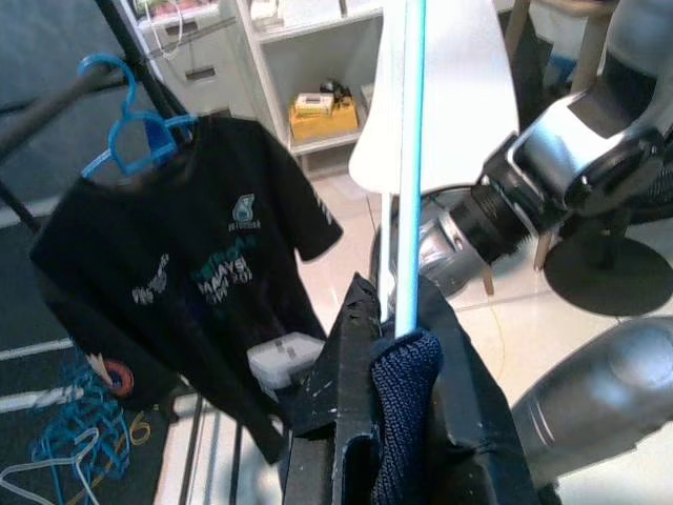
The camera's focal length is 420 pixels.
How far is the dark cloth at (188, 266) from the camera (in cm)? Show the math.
Real size ≈ 44.6 cm
Endpoints: (134, 405), (246, 121)
Apparent size = √((246 − 134)² + (405 − 121)²) = 305 px
Distance from the camera = focal length × real size / apparent size = 420 × 44.6 / 305 = 61.4 cm
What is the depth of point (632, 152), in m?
0.263
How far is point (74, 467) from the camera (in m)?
0.986
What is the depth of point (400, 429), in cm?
6.1
